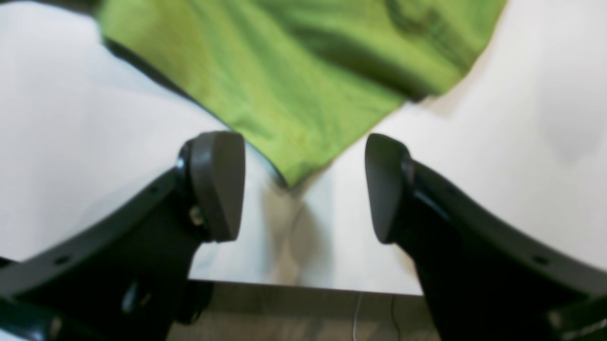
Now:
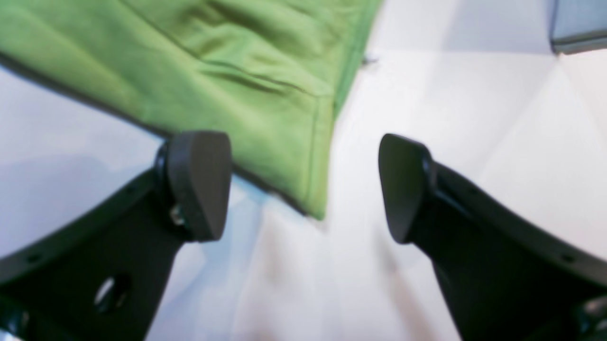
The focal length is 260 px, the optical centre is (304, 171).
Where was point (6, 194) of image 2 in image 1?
[134, 121]
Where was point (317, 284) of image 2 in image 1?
[479, 184]
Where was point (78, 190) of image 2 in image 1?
[196, 105]
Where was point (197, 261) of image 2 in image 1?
[331, 169]
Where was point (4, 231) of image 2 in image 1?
[141, 160]
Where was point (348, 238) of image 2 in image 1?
[508, 119]
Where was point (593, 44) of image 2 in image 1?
out of view
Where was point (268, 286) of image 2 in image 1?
hidden
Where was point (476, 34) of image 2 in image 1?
out of view
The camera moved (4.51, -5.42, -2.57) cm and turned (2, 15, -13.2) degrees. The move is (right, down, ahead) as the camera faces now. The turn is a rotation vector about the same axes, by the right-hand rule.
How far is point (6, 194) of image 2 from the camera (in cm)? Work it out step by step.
Same point in image 1: (134, 121)
Lens distortion: too large to triangulate
Depth ≈ 12.9 cm
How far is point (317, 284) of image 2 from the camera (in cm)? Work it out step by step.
Same point in image 1: (479, 184)
Lens distortion: small
Without the rotation = (479, 184) rotated by (-2, -15, 13.2) degrees = (387, 219)
Shift in x = 387 − 317 = 70 px
Pixels from centre = 387 − 304 = 83 px
Depth = (focal length × move right − pixels from centre × move ahead) / shift = (260 × 4.51 − 83 × (-2.57)) / 70 = (1172.6 − (-213.31)) / 70 = 1385.91 / 70 = 19.8 cm
